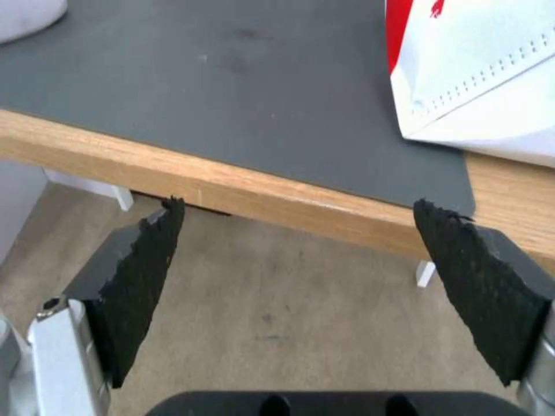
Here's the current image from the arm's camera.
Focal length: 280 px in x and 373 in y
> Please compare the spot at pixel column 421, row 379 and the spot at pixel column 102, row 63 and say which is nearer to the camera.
spot at pixel column 102, row 63
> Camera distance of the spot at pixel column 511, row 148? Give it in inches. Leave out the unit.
8.0
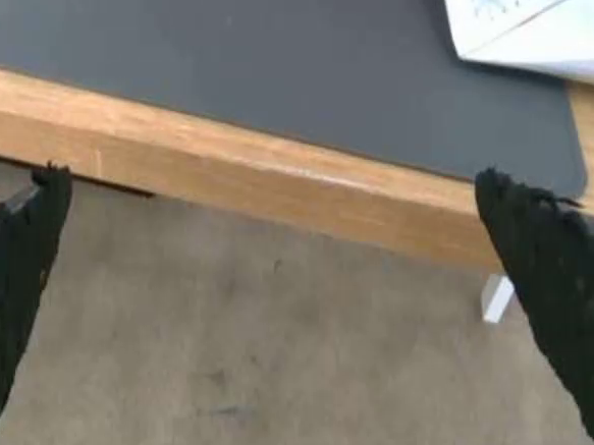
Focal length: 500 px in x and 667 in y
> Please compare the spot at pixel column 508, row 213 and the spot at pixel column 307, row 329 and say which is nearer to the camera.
spot at pixel column 508, row 213
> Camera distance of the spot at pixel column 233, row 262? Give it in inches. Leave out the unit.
44.0
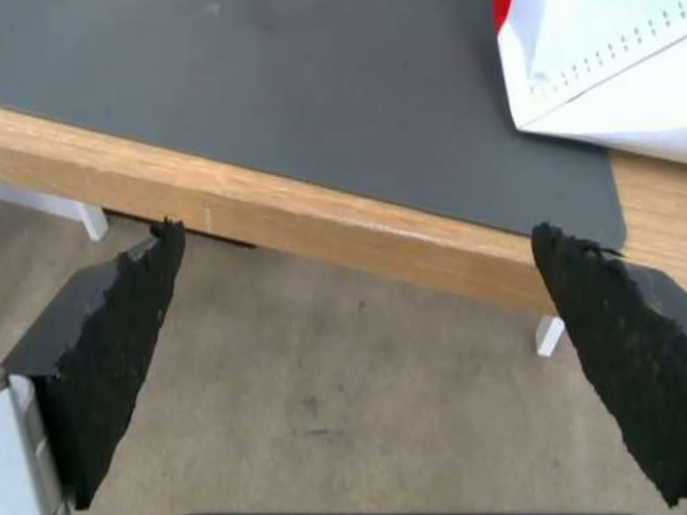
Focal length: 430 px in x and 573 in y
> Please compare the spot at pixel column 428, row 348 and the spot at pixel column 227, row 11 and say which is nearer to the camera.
spot at pixel column 227, row 11
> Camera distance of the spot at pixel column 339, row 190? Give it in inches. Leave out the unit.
8.4
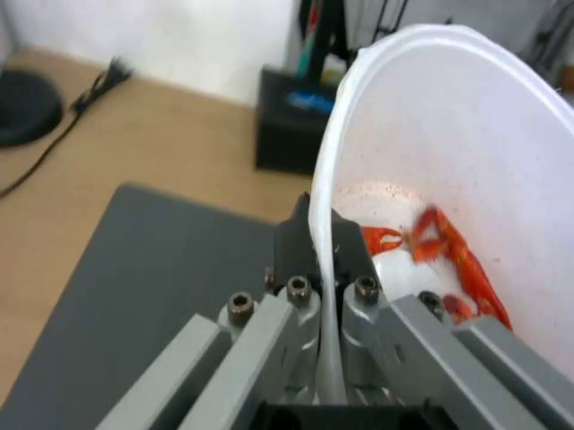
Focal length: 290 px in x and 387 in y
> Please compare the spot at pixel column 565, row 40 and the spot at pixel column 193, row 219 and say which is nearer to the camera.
spot at pixel column 193, row 219
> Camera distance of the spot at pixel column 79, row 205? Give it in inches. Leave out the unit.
17.5
